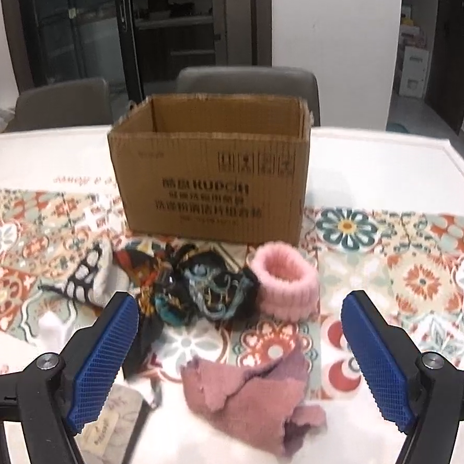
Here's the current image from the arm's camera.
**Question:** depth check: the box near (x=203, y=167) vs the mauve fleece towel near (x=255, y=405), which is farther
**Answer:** the box

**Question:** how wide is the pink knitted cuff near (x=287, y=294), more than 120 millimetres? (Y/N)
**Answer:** N

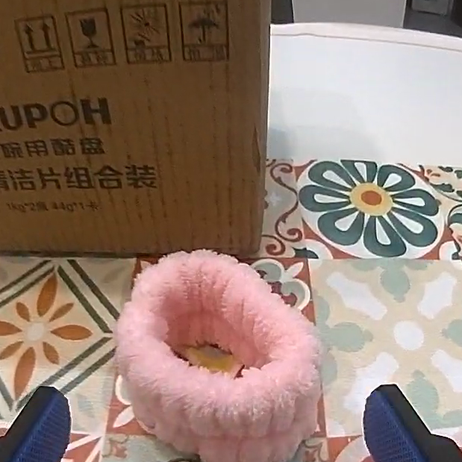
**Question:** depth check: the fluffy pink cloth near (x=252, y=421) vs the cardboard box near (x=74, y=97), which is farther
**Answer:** the cardboard box

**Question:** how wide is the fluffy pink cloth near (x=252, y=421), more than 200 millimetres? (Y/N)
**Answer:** N

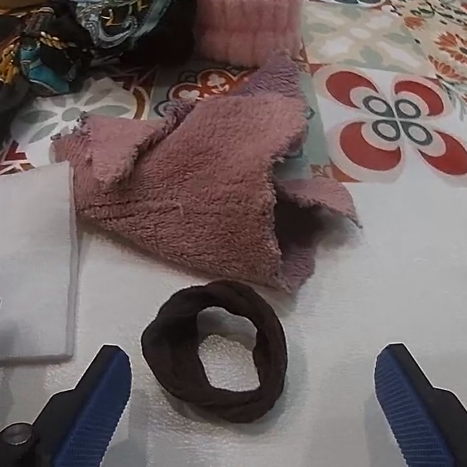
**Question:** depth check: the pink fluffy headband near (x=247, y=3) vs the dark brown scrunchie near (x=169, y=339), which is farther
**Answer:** the pink fluffy headband

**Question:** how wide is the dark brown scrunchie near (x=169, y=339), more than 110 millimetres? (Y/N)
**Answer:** N

